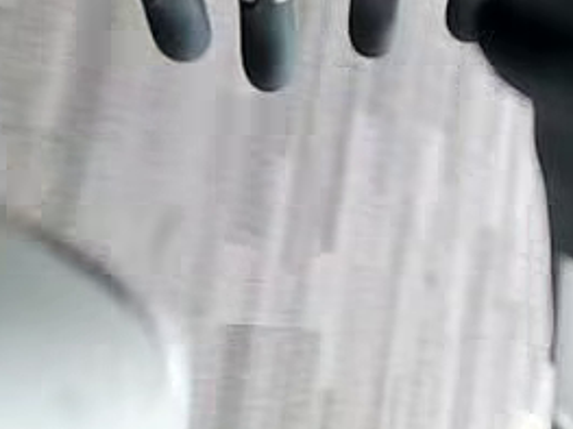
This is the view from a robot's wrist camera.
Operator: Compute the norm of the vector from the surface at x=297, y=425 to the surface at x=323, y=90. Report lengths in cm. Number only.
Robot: 38.0
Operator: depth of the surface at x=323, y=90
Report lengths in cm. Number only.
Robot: 74.9
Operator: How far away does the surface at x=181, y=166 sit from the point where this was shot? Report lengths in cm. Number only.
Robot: 66.3
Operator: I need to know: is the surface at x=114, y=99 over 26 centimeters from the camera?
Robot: Yes.
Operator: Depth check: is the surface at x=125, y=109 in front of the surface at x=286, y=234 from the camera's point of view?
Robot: Yes.
